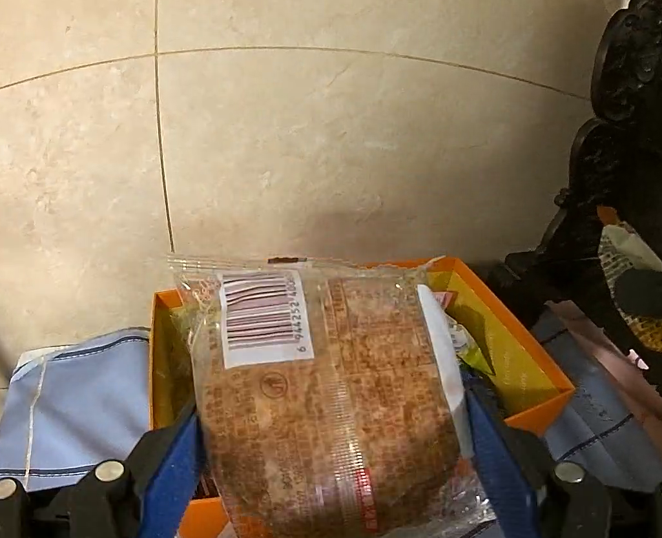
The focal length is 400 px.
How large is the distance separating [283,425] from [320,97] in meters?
0.333

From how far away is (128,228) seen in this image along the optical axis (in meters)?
0.372

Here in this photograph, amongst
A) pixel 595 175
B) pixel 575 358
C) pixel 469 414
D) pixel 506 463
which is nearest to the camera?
pixel 506 463

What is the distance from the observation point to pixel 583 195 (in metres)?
0.410

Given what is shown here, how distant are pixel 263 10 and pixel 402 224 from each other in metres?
0.286

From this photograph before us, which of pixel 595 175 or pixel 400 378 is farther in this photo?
pixel 595 175

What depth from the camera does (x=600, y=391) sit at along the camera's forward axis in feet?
1.355

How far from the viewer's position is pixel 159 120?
12.77 inches

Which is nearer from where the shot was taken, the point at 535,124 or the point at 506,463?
the point at 506,463

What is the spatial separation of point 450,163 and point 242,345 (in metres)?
0.398

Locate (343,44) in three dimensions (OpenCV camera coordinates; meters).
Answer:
(0.011, -0.213, 0.334)

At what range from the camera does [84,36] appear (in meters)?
0.255

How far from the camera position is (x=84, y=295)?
393 mm

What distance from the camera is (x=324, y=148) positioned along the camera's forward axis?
390 millimetres

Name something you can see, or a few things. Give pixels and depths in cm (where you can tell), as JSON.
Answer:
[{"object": "light blue cloth", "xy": [86, 382], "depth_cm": 37.6}, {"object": "clear-wrapped cake", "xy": [325, 415]}]

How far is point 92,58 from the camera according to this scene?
10.61 inches

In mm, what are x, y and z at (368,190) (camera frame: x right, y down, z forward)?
(41, -86, 431)

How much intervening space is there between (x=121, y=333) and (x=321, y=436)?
416 mm
